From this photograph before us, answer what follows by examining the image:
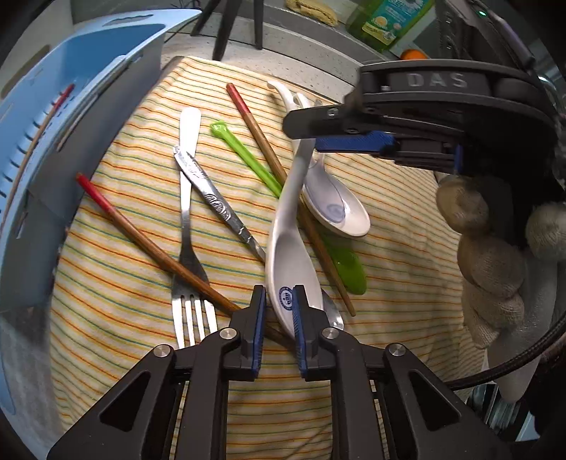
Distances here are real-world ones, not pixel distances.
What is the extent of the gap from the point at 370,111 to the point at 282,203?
74 mm

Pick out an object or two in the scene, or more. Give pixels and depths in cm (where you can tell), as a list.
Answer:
- chopstick (34,141)
- green plastic spoon (248,158): 15.1 cm
- engraved metal spoon (212,197): 13.2 cm
- striped cloth (124,197): 11.2 cm
- white ceramic spoon (285,218): 12.9 cm
- blue slotted utensil rack (70,89)

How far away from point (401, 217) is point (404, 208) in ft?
0.045

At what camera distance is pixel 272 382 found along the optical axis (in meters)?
0.112

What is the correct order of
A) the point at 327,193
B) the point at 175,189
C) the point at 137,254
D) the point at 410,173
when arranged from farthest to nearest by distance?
the point at 410,173 → the point at 327,193 → the point at 175,189 → the point at 137,254

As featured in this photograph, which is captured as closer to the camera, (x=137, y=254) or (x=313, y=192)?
(x=137, y=254)

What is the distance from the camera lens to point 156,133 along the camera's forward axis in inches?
5.11

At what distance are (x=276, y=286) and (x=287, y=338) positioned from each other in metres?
0.038

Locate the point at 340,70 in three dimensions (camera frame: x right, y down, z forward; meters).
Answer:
(0.109, -0.296, 0.297)

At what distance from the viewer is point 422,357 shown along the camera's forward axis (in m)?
0.159

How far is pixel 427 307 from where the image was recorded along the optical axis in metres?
0.178

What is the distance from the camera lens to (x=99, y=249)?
9.9cm

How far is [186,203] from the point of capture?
12.6 cm

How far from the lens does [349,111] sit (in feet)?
0.296

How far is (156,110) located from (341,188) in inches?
6.35

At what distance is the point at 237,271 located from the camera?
128 millimetres

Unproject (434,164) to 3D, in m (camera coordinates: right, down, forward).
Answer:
(0.107, -0.049, 0.118)

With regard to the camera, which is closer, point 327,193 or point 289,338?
point 289,338
